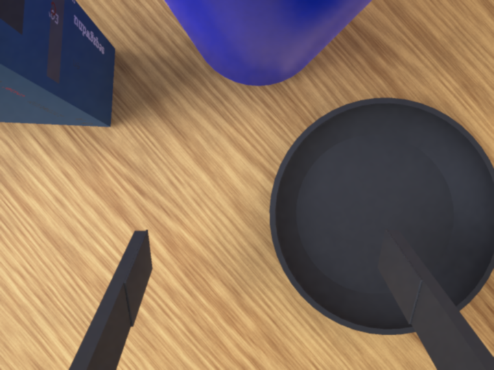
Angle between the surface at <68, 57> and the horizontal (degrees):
90
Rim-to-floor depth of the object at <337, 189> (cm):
1.3
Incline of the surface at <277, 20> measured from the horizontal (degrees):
82
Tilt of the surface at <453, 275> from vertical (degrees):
46
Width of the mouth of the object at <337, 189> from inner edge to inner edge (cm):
9.0
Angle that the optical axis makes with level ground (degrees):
87
